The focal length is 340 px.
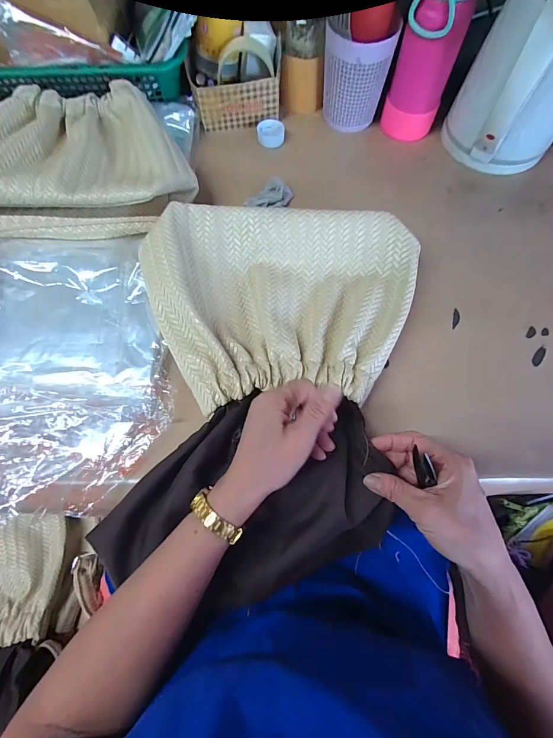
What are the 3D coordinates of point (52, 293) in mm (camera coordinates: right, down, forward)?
(-274, -92, 420)

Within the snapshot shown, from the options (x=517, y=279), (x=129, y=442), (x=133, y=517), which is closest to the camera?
(x=133, y=517)

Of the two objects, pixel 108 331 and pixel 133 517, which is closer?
pixel 133 517

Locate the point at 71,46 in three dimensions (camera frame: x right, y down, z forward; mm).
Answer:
(-276, -433, 460)

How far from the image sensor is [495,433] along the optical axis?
0.378 m

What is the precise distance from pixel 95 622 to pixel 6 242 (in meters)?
0.454

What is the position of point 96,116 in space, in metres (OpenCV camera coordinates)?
(-0.254, -0.355, 0.482)

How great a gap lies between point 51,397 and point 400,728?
0.394m

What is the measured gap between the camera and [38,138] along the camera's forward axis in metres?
0.439

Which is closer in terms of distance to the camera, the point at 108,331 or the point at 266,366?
the point at 266,366

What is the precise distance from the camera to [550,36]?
0.344 metres

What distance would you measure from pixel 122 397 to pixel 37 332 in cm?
13.6

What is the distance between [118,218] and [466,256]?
44.8 cm

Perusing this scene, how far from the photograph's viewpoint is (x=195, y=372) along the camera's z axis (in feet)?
1.165

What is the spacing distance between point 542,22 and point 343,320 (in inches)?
13.63

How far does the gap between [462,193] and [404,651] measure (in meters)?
0.544

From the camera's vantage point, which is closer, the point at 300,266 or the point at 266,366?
the point at 266,366

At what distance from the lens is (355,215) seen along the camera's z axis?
396mm

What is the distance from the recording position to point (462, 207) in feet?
1.561

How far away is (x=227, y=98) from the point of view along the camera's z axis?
1.667ft

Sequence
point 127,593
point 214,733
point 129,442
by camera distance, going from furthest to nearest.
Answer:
point 129,442 > point 127,593 > point 214,733

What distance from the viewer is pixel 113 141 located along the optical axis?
46.6 centimetres

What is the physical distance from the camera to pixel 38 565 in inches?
22.54
